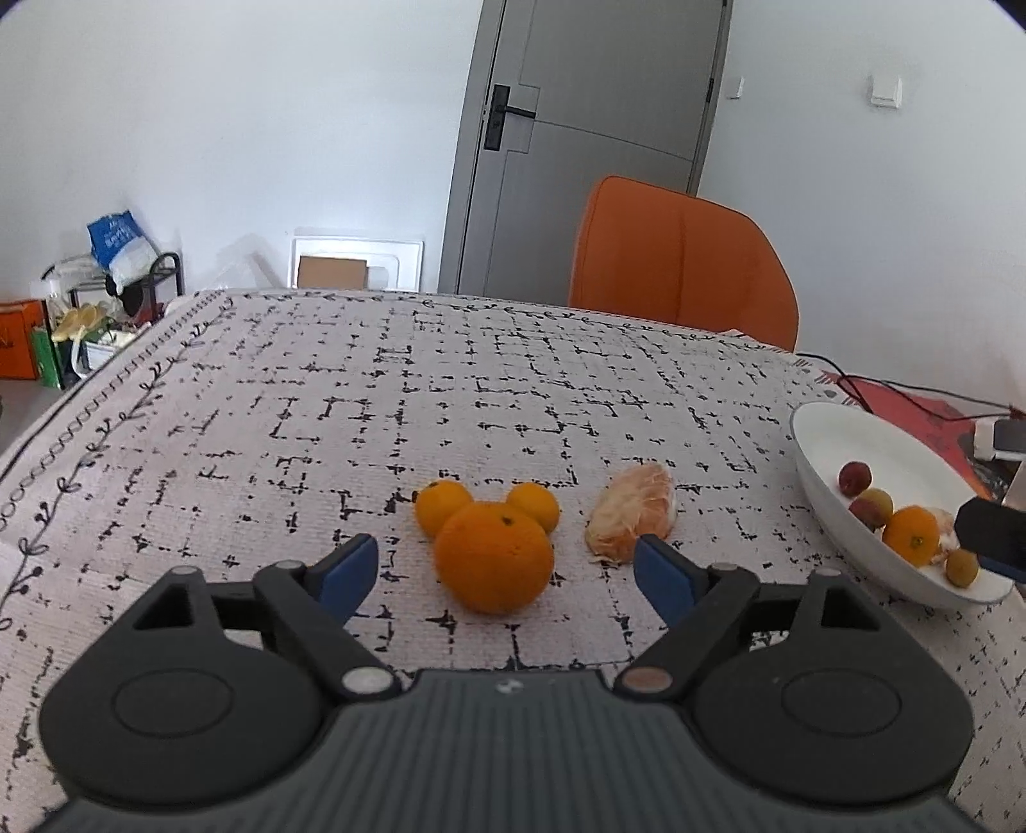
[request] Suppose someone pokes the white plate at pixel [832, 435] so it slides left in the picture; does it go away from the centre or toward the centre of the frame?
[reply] Toward the centre.
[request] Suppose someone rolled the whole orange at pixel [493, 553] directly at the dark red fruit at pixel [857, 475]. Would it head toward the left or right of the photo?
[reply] Right.
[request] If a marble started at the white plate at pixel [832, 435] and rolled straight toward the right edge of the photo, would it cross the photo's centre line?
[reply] No.
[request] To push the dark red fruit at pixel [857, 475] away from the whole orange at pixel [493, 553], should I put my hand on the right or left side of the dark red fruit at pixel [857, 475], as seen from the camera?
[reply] Left.
